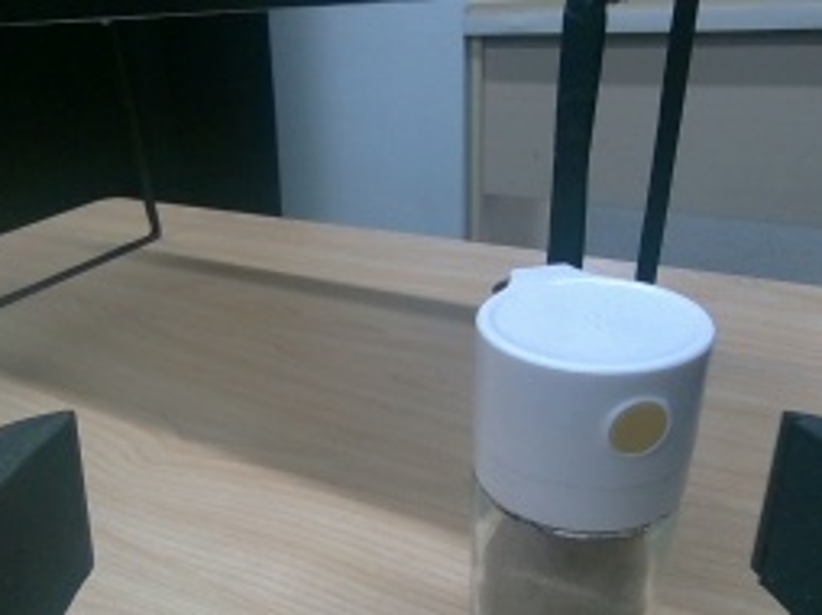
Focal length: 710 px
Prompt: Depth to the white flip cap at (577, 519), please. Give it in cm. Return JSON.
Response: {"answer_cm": 22.3}

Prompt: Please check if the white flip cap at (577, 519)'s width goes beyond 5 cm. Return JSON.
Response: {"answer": true}

